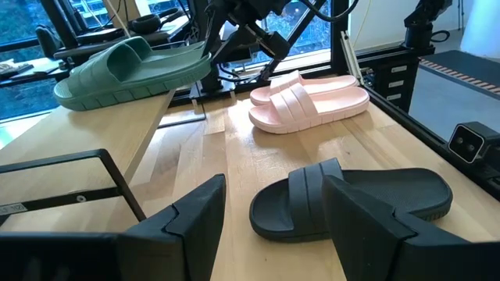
how far ahead of the gripper tips is the askew black slide located at [287, 215] along its axis
In mm, please.
Answer:
approximately 165mm
side-to-side offset of the askew black slide located at [287, 215] from fingertips
In mm, please.
Answer:
right: 32mm
Tell me how much farther the gripper must advance to line up with the pale pink slide located at [298, 110]. In mm, please.
Answer:
approximately 390mm
Gripper needs to go left or right to reach the pale pink slide located at [298, 110]?
Answer:
right
In the tool frame, what's the up/down move from the current aim to the askew black slide located at [287, 215] (mm)?
Answer:
down: 134mm
